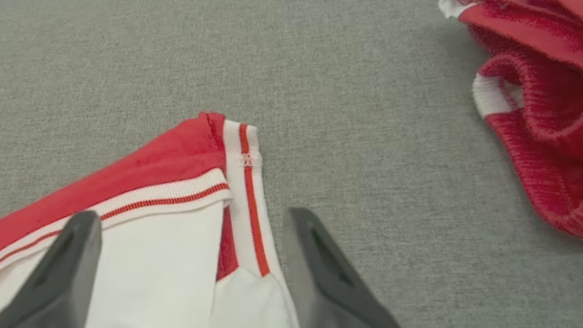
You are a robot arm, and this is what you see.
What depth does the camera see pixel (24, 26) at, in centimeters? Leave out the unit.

29.4

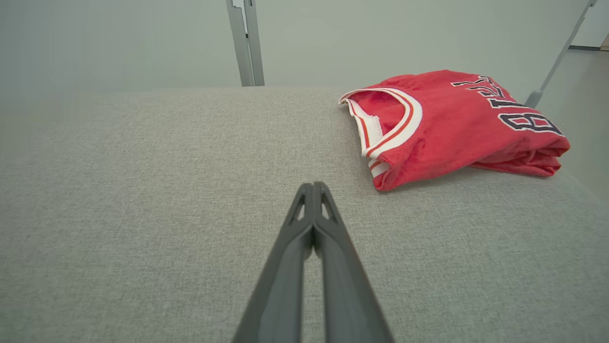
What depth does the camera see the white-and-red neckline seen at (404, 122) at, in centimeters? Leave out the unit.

22.6

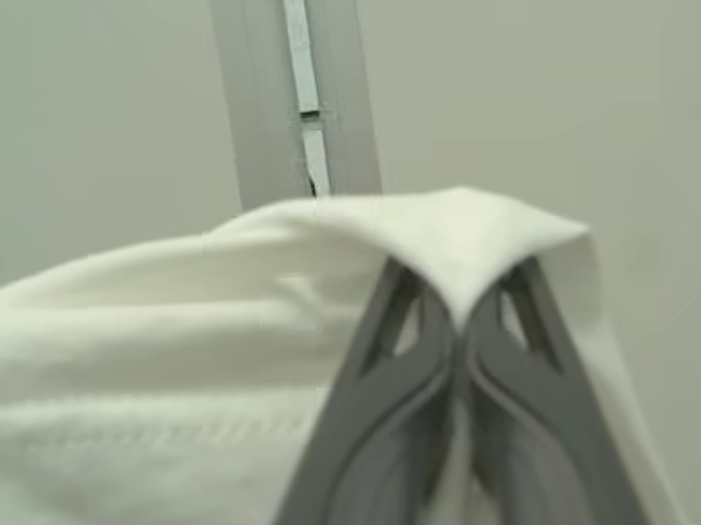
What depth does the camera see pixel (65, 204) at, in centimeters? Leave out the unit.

48.4

